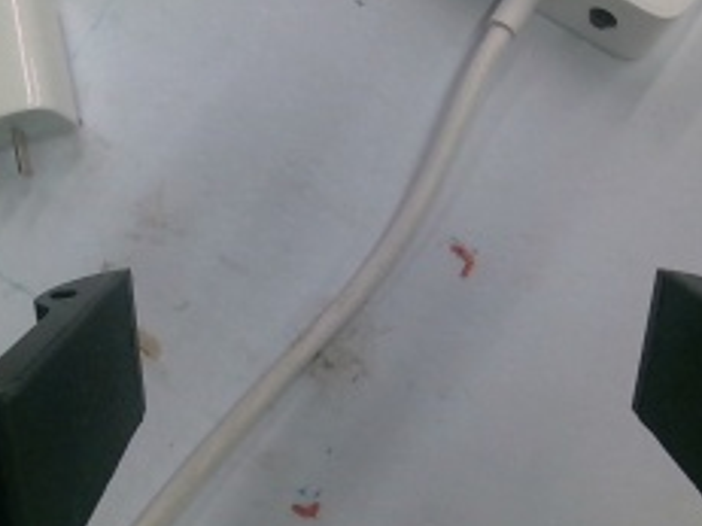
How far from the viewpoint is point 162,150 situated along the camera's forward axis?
0.23m

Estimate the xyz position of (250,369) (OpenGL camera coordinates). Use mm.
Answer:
(-33, -35, -216)

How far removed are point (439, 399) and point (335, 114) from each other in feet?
0.33

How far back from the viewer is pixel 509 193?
218 millimetres

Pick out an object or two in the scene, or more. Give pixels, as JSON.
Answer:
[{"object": "thin white power cord", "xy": [402, 232]}]

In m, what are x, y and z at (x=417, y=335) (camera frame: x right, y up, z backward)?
(0.022, -0.024, -0.214)

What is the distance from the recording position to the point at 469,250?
0.710 ft

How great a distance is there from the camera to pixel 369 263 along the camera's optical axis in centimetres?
21.6

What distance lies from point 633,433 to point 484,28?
5.49 inches

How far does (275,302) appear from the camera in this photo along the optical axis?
0.22 m

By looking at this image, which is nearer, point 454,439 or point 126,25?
point 454,439

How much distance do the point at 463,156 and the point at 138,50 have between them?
118mm

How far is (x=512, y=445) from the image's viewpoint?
209 mm

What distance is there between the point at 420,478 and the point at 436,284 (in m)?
0.06

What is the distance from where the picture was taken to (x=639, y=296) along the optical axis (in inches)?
8.34

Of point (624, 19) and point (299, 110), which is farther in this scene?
point (299, 110)

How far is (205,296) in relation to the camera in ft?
0.72
